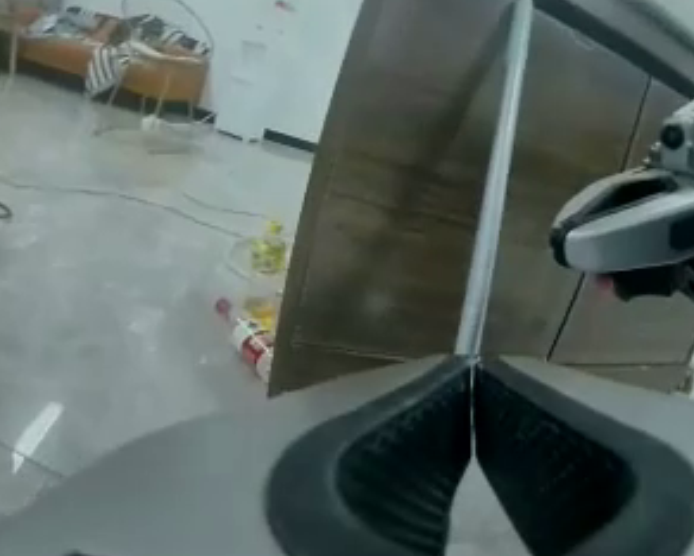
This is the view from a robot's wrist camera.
quick q: the spot at (x=683, y=3) farther from cam than the spot at (x=676, y=352)?
A: Yes
B: No
A
From this vantage point, how far off is the spot at (x=141, y=81)?
A: 1.27 meters
B: 0.66 meters
C: 2.44 meters
C
Camera-wise, the spot at (x=364, y=355) or the spot at (x=162, y=36), which is closer?
A: the spot at (x=162, y=36)
B: the spot at (x=364, y=355)
B
Estimate how far from the lens the spot at (x=186, y=307) is.
A: 0.48 meters
B: 0.82 meters
B
Estimate how far from the lens the spot at (x=369, y=305) is.
A: 0.66 meters
B: 0.44 meters
B
Using depth, how far is the spot at (x=369, y=305) from the spot at (x=364, y=355)?
A: 0.07 meters
B: 0.11 meters
A
